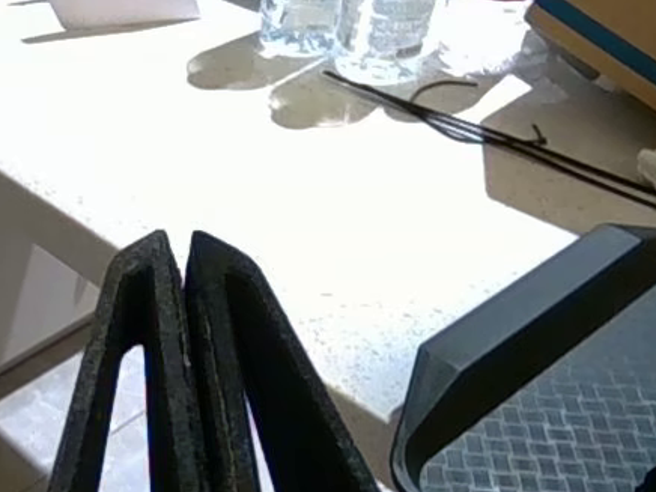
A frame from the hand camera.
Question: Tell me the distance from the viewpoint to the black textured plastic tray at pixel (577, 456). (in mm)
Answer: 488 millimetres

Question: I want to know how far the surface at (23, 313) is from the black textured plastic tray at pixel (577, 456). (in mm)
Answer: 1136 millimetres

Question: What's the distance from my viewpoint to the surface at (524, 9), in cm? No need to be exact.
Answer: 78 centimetres

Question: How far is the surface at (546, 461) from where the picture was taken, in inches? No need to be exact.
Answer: 19 inches

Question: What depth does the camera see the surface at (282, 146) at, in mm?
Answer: 687 millimetres

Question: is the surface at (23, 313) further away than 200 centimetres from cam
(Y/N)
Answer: N

